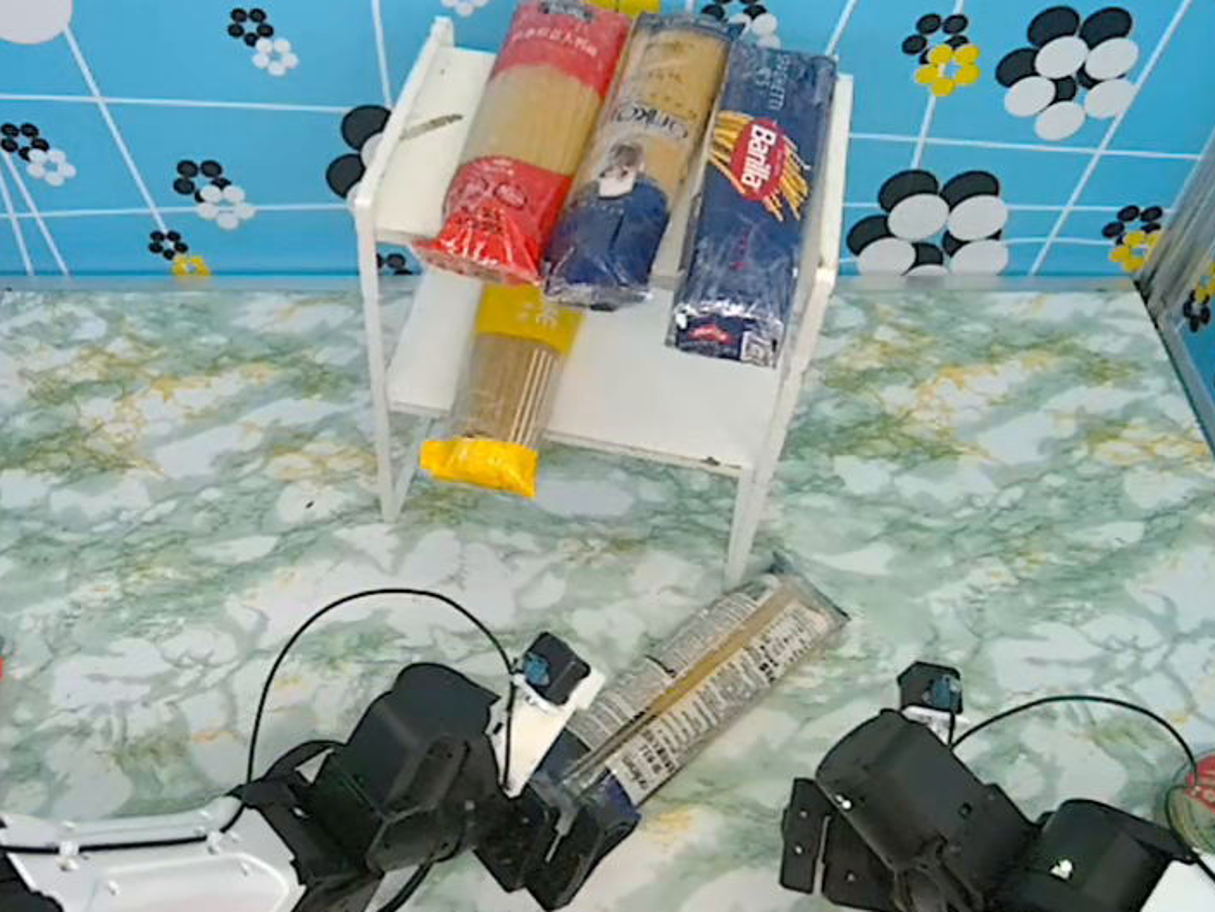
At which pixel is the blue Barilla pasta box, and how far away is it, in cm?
(766, 138), 78.9 cm
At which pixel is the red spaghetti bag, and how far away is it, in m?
(500, 214), 0.741 m
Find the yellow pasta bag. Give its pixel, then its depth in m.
(526, 342), 0.925 m
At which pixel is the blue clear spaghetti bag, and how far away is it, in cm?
(647, 133), 80.8 cm
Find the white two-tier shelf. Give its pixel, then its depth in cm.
(610, 395), 92.4 cm
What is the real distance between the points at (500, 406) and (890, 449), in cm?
41.1
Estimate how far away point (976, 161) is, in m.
1.160
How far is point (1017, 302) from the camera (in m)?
1.214
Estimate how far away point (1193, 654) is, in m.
0.975
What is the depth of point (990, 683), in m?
0.962
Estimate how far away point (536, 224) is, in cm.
75.4
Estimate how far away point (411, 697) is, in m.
0.683
